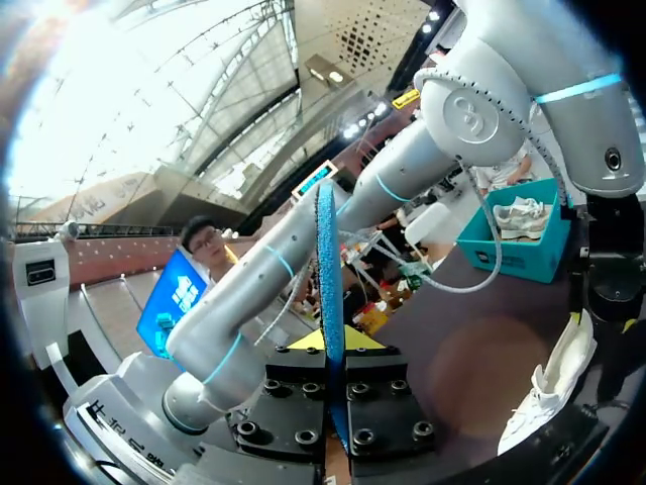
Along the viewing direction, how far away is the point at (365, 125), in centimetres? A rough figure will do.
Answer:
It's 623 cm away.
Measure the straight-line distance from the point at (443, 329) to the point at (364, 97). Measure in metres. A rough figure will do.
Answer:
Roughly 7.10 m in a straight line.
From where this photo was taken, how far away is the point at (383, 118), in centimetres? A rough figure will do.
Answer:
Its depth is about 588 cm.
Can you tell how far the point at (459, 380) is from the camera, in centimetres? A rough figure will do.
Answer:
Close to 39 cm.
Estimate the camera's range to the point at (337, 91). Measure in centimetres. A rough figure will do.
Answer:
Roughly 534 cm from the viewpoint.
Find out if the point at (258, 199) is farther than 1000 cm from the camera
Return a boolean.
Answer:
false
